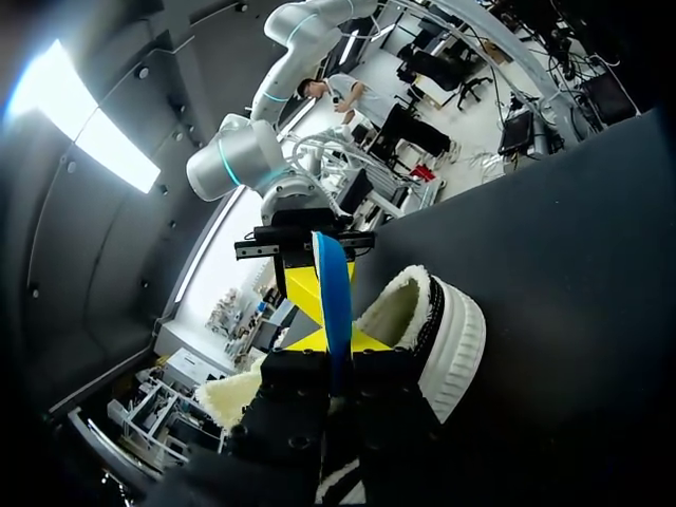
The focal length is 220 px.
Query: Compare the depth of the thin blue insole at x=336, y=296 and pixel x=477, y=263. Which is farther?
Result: Pixel x=477, y=263.
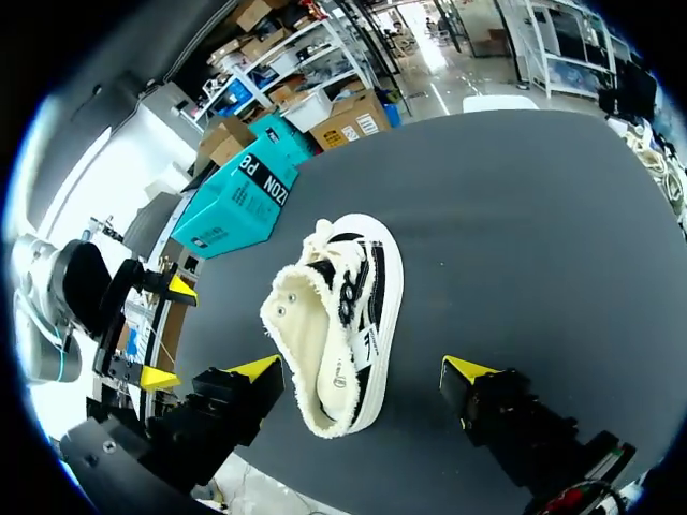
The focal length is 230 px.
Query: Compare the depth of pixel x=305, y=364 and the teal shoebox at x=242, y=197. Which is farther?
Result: The teal shoebox at x=242, y=197.
